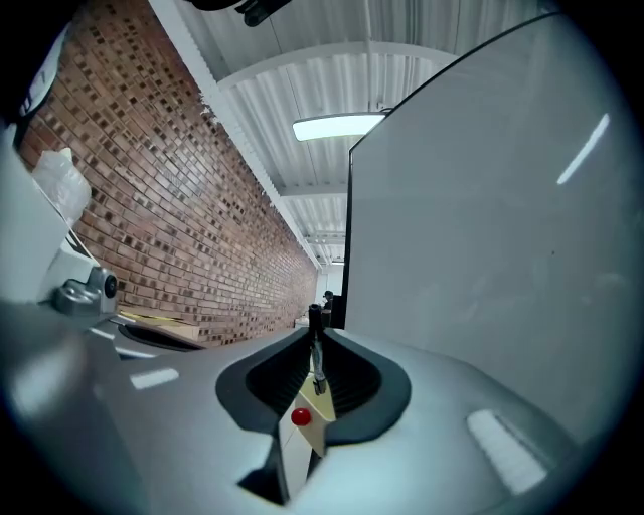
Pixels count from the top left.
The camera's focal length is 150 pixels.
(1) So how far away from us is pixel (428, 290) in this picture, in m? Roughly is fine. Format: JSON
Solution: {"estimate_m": 0.20}
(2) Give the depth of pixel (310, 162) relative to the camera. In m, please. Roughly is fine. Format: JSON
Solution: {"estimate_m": 2.00}
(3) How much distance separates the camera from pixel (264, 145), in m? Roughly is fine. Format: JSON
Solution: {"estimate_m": 1.74}
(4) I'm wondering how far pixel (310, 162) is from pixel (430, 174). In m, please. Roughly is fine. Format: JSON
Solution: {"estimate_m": 2.15}
